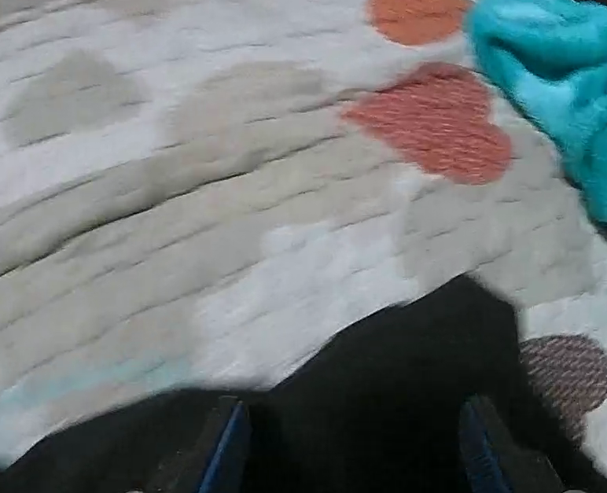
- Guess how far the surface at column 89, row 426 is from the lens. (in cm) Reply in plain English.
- Close to 16 cm.
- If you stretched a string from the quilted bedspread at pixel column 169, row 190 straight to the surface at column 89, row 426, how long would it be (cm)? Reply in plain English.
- It comes to 11 cm.
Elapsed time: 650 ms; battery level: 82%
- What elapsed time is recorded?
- The recorded elapsed time is 650 ms.
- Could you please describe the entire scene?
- A quilted cover in white and beige, decorated with hearts in several colours, fills most of the view. A dark, black item lies across the lower part, and a plush turquoise fabric is bunched at the upper right. Two blue-edged gripper fingers are faintly visible at the bottom of the slightly blurred image.
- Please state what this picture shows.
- The picture shows a pale quilted bedspread with a heart pattern, on which a black item and a fuzzy turquoise fabric are lying.
